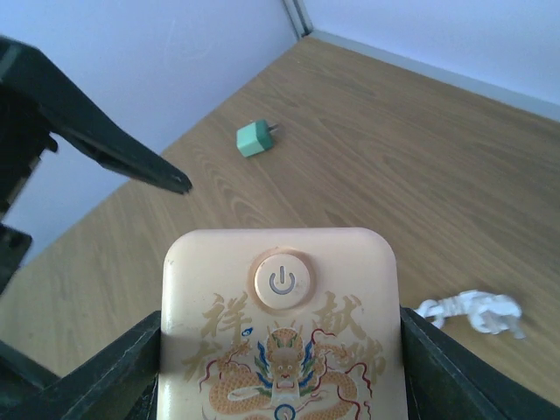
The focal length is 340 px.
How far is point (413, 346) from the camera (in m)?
0.080
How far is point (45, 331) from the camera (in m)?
0.469
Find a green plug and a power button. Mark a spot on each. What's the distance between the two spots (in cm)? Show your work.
Green plug: at (255, 140), depth ≈ 46.7 cm
Power button: at (283, 279), depth ≈ 7.8 cm
Offset in the image plane ≈ 11.7 cm
Depth offset = 46.7 − 7.8 = 38.9 cm
Distance = √(offset in the image plane² + depth offset²) = √(11.7² + 38.9²) = 40.6 cm
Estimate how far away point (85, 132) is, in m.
0.133
